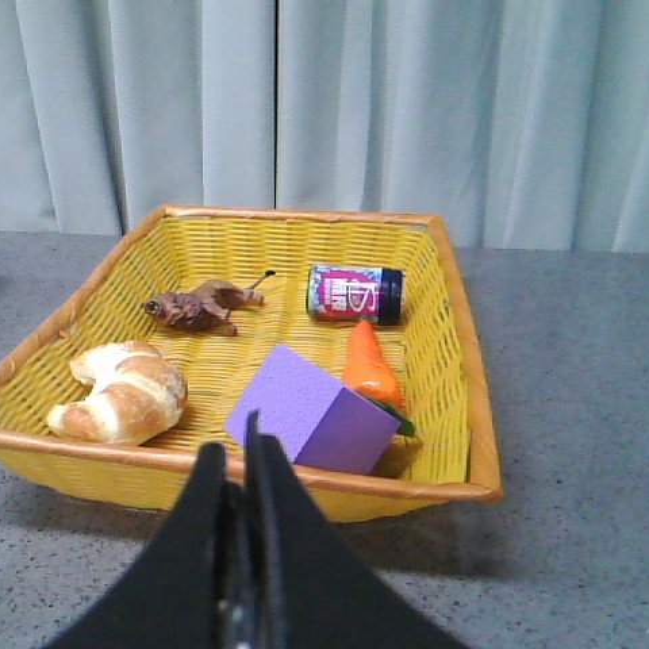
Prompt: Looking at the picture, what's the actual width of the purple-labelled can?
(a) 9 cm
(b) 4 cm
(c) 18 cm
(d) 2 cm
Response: (b)

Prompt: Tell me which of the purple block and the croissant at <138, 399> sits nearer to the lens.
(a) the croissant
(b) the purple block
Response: (b)

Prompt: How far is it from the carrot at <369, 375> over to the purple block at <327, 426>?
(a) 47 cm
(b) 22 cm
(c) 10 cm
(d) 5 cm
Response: (c)

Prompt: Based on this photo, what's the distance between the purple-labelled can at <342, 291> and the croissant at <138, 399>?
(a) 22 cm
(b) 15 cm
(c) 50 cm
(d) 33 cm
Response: (a)

